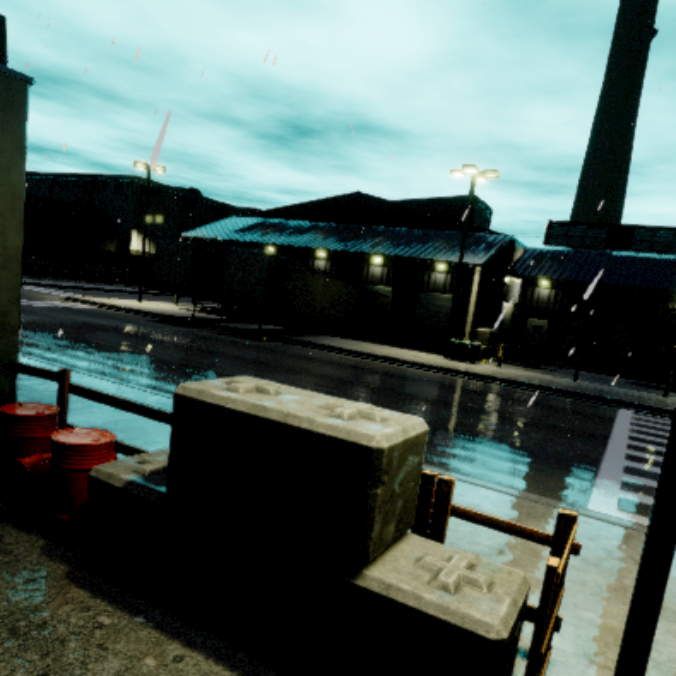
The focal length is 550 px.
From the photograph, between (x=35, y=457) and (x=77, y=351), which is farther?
(x=77, y=351)

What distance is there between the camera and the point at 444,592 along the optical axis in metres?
3.62

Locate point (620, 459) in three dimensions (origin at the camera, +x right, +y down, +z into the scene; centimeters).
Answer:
(677, 295, 1277)

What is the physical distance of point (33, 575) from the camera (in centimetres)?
490

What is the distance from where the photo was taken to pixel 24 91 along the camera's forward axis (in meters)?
7.37

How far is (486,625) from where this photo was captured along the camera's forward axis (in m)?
3.33

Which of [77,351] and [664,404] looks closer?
[77,351]

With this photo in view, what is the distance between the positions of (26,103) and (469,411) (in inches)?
519

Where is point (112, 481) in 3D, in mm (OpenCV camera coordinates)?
(-2074, 1346, 4994)

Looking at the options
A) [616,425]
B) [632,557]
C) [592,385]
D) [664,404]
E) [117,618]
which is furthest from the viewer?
[592,385]

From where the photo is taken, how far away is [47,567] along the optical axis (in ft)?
16.6

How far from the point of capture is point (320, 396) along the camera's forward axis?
4851 millimetres

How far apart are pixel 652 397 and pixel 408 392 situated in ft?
42.3

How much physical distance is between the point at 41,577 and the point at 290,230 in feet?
129

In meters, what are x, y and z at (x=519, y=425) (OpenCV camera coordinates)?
(5.18, 2.54, 15.32)

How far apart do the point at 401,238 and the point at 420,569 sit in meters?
35.6

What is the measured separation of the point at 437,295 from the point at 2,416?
117 ft

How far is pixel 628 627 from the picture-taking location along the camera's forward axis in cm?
370

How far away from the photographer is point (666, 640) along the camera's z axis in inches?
189

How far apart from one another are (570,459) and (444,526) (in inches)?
346

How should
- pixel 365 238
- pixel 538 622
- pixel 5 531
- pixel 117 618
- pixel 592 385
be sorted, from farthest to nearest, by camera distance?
1. pixel 365 238
2. pixel 592 385
3. pixel 5 531
4. pixel 117 618
5. pixel 538 622

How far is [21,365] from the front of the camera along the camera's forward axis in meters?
7.52

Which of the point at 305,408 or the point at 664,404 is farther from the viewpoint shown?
the point at 664,404
